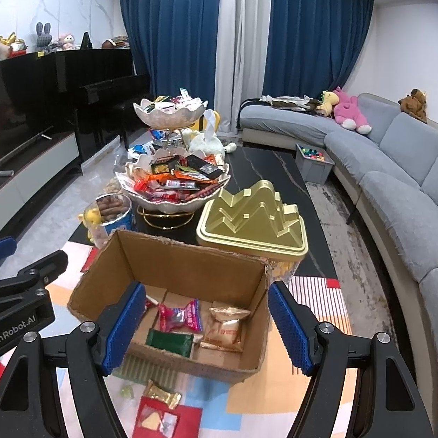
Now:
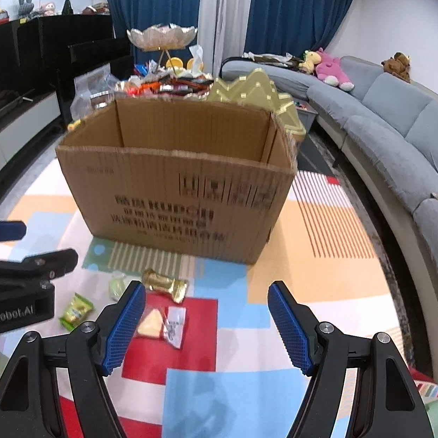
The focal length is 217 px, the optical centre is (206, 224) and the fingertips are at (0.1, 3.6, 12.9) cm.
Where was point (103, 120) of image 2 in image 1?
[107, 253]
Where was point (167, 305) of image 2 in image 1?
[163, 409]
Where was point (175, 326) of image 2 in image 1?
[169, 425]
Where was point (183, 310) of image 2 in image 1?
[175, 416]
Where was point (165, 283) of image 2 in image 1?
[164, 395]
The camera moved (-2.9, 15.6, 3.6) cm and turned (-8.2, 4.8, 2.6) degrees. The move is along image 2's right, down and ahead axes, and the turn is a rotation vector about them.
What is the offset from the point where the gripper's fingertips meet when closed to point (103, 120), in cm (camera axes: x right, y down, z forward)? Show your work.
Match in image 1: (107, 253)
Lens distortion: too large to triangulate
Depth by eye: about 24.6 cm
Right of the camera: about -14.1 cm
Down from the camera: about -14.1 cm
From the fingertips = (right, down, depth) - fingertips = (-14.1, -14.1, 24.6) - (0.1, 3.6, 12.9) = (-14.2, -17.7, 11.7) cm
Would closing now pinch that exact spot? no
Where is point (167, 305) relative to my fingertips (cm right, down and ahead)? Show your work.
Match in image 1: (163, 409)
Lens distortion: too large to triangulate
Depth by eye: about 23.1 cm
Right of the camera: about -4.5 cm
Down from the camera: about 9.1 cm
From the fingertips = (right, down, depth) - fingertips = (-4.5, 9.1, 23.1) - (0.1, 3.6, 12.9) = (-4.6, 5.5, 10.2) cm
Would closing now pinch that exact spot? no
